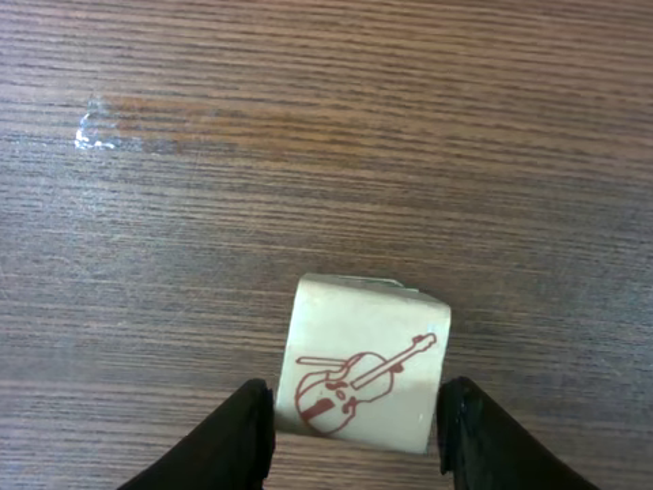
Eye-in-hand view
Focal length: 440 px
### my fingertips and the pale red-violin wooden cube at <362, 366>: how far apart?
The pale red-violin wooden cube at <362, 366> is 13 millimeters away.

